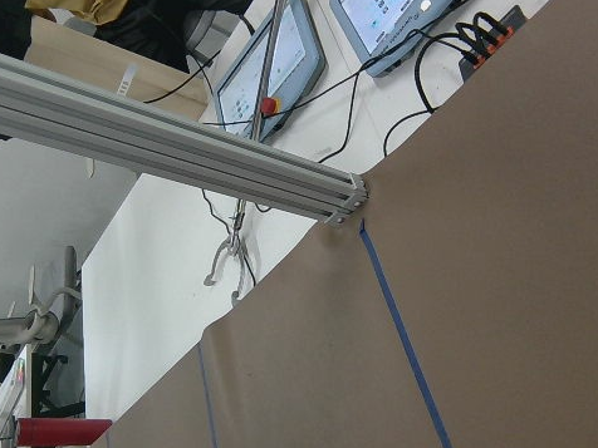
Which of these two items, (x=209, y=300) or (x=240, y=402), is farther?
(x=209, y=300)

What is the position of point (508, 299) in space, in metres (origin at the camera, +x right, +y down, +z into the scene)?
(0.188, 0.068, 0.533)

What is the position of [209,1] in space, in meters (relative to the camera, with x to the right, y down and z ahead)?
(-0.227, -0.559, 1.474)

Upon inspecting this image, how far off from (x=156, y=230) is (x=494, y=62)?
1.013 metres

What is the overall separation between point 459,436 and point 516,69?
35.2 cm

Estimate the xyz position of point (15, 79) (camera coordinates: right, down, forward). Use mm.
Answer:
(-227, -116, 459)

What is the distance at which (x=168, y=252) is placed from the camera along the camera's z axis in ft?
4.422

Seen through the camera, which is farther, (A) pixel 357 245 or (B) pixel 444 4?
(B) pixel 444 4

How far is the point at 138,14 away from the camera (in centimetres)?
155.2

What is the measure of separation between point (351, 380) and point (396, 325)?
9.0 centimetres

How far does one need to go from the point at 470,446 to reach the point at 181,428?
559 mm

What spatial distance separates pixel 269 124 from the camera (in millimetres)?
1059

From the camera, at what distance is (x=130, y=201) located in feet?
5.290

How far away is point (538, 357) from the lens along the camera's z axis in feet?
1.641

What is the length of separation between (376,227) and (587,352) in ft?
0.889

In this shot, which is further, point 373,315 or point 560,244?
point 373,315

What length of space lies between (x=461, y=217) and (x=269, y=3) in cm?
77.5

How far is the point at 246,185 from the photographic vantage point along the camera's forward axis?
0.627 meters

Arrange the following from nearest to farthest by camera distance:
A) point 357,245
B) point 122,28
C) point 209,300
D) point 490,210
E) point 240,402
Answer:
point 490,210
point 357,245
point 240,402
point 209,300
point 122,28

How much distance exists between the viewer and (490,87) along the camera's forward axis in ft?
1.959

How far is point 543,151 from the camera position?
1.765 ft

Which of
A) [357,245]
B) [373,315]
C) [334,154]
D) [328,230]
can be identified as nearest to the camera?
[373,315]

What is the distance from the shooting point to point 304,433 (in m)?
0.706
